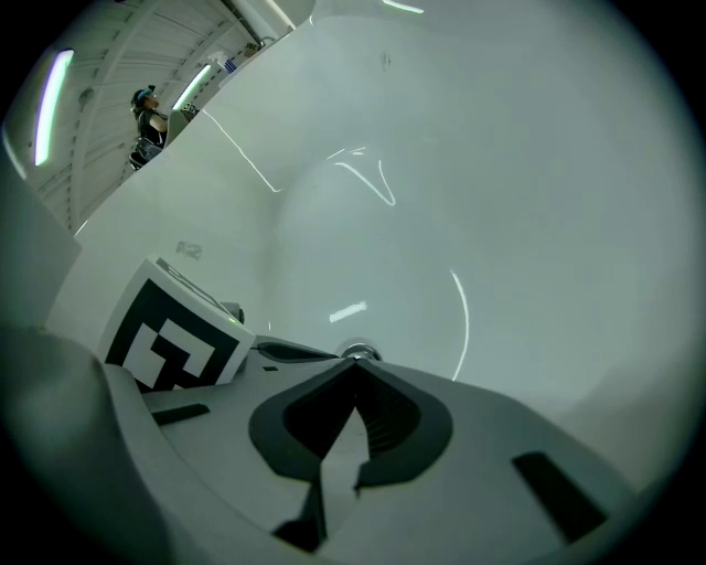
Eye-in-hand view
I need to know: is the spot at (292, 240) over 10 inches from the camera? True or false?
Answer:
true
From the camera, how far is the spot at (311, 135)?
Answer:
That's 17.3 inches.
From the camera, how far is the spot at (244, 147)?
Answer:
Around 17.0 inches.
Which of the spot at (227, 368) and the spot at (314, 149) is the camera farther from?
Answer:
It would be the spot at (314, 149).
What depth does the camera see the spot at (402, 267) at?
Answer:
8.6 inches.
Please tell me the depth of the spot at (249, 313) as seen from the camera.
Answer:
That's 12.9 inches.
